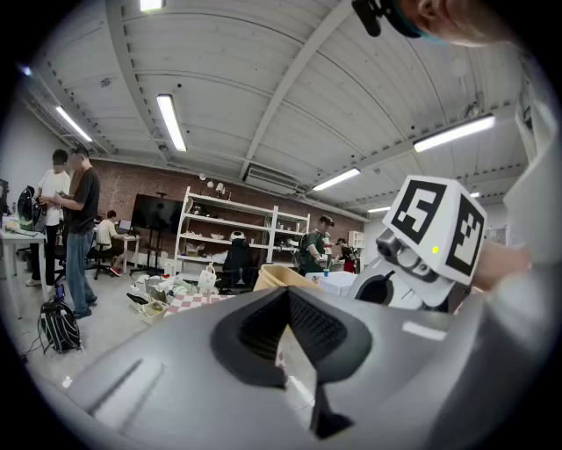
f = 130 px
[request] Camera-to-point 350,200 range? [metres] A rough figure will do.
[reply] 4.4
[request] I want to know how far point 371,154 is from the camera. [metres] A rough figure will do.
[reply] 2.0
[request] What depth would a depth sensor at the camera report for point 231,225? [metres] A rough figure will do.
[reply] 3.1
